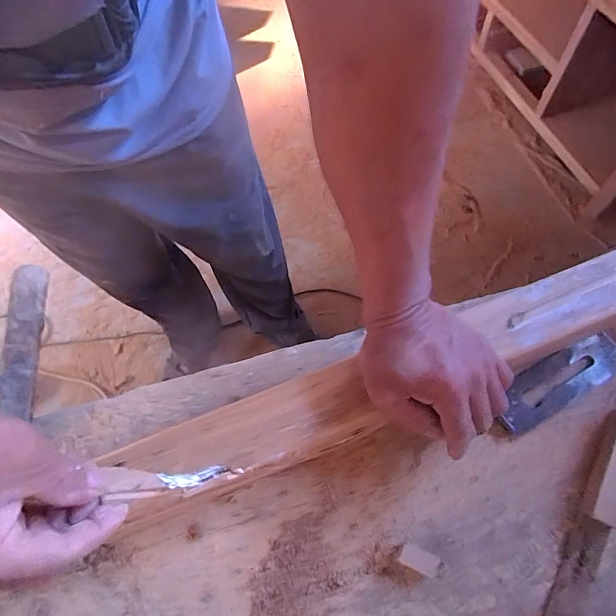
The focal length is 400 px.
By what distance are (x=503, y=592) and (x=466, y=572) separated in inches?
1.17

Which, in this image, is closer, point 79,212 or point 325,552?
point 325,552

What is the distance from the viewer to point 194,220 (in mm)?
639

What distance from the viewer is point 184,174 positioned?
56.4 centimetres

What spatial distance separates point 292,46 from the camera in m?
1.785

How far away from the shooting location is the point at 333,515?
13.27 inches

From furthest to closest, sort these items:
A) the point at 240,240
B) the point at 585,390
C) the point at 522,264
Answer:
the point at 522,264, the point at 240,240, the point at 585,390

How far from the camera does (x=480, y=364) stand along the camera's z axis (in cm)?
30.0

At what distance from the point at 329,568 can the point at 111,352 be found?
105.7 cm

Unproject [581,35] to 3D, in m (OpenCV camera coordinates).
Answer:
(0.871, -0.865, 1.267)

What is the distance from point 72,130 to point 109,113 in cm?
4.3

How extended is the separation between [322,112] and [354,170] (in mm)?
35

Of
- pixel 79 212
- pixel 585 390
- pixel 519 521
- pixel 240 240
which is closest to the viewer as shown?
pixel 519 521

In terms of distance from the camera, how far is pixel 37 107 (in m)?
0.351

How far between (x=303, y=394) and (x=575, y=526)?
24.9 cm

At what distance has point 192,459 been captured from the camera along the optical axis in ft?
1.053

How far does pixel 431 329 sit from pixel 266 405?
0.503 feet

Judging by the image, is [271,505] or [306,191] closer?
[271,505]

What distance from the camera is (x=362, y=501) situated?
0.341 m

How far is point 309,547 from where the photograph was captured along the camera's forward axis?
0.327 m

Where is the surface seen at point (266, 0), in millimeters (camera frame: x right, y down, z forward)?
(-202, -1513, 2009)

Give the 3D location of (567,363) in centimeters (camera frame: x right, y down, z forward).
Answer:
(25.7, 5.5, 38.5)

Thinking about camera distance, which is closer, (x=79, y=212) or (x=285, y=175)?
(x=79, y=212)
